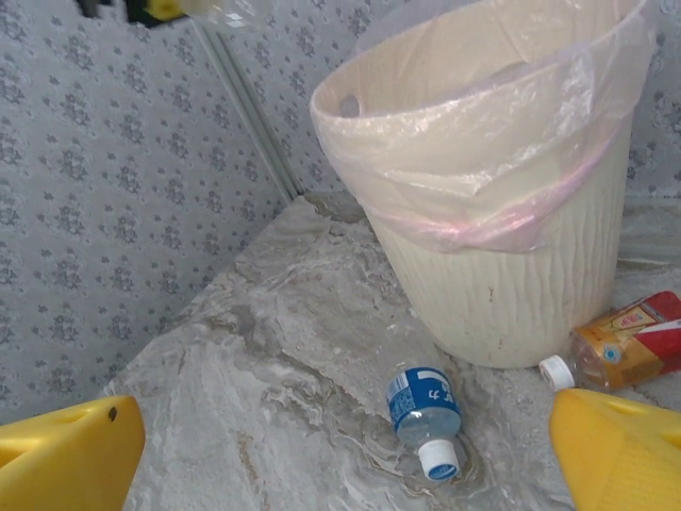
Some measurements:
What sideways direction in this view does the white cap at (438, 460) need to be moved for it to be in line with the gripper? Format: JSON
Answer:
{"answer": "left"}
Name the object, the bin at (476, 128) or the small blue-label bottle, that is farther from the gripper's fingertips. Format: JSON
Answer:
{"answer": "small blue-label bottle"}
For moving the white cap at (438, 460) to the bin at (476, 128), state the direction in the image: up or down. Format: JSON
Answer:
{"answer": "up"}
